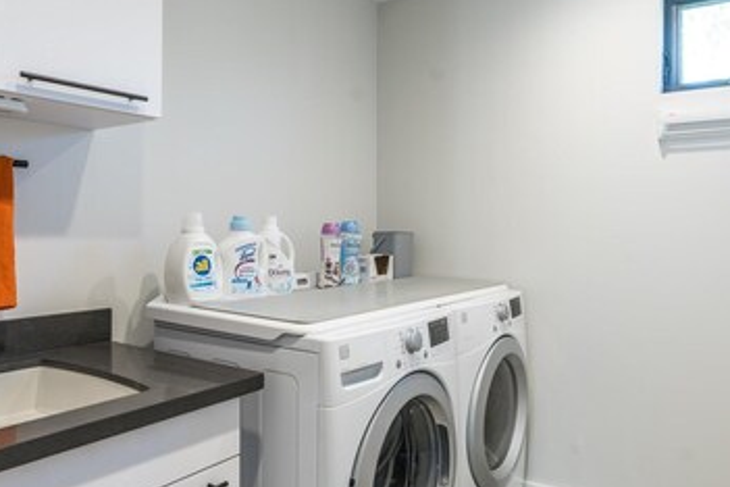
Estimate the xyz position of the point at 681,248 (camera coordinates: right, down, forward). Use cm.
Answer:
(121, 2, 227)

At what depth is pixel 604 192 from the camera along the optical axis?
2.41 metres

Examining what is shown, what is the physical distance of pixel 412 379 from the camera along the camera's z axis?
169cm

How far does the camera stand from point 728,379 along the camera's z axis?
221 centimetres

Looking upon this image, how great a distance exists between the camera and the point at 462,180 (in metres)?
2.75

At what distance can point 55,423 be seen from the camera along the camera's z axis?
1.03 meters

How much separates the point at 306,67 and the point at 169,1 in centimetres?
73

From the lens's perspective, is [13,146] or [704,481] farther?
[704,481]

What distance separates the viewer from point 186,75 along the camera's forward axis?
2013 millimetres

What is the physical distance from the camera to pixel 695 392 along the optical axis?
227cm

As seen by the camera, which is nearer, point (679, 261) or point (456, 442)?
point (456, 442)

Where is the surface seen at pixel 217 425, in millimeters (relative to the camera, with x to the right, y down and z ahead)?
(-334, 407, 1331)

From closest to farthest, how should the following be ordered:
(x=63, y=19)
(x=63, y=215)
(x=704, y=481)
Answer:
(x=63, y=19)
(x=63, y=215)
(x=704, y=481)

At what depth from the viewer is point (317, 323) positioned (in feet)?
4.93

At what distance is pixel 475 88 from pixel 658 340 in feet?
4.33

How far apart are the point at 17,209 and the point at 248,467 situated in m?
0.93

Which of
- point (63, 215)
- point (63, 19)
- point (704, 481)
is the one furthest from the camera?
point (704, 481)

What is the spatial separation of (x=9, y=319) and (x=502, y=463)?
1.80m

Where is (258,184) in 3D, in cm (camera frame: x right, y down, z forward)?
(-43, -24, 232)

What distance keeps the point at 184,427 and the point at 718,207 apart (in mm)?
2007

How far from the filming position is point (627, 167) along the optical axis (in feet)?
7.75

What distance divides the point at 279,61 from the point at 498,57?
0.99m

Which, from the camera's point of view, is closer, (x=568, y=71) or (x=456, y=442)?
(x=456, y=442)
